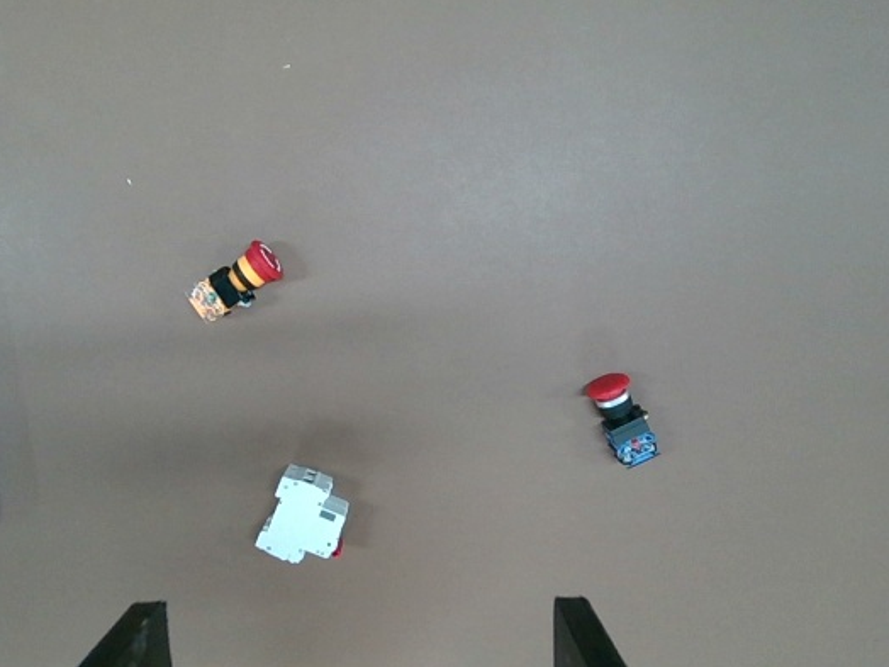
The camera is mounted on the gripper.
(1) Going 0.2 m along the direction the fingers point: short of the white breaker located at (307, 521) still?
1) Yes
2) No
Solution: 1)
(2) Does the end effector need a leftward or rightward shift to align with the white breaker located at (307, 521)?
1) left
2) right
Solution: 1)
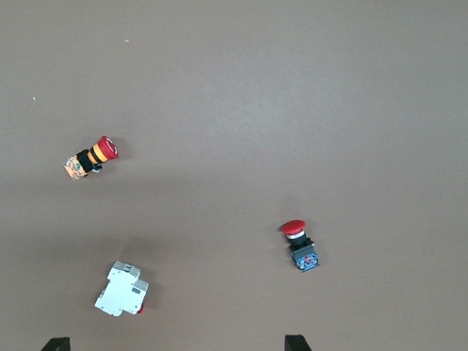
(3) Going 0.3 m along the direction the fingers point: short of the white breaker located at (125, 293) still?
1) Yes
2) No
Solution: 1)
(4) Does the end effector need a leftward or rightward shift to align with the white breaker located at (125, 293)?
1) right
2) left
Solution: 2)
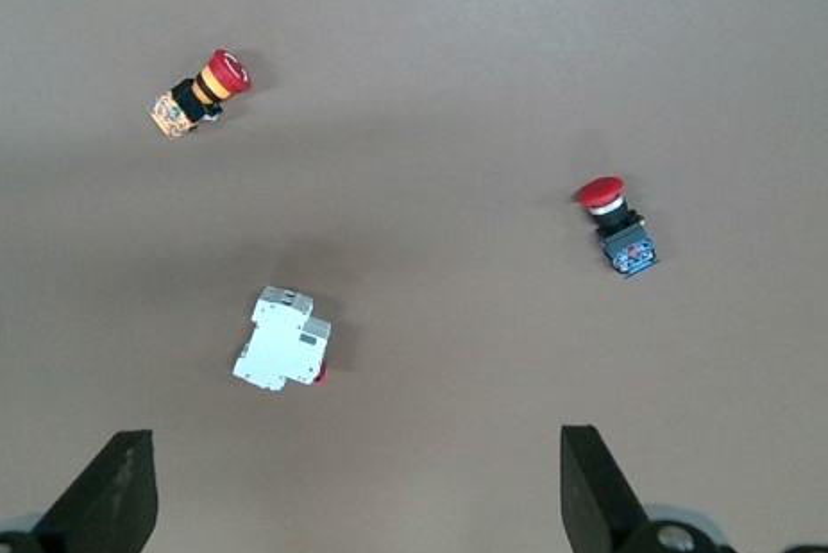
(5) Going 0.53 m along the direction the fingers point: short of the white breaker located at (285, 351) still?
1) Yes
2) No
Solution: 2)
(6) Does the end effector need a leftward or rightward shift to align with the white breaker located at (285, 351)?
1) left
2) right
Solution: 1)
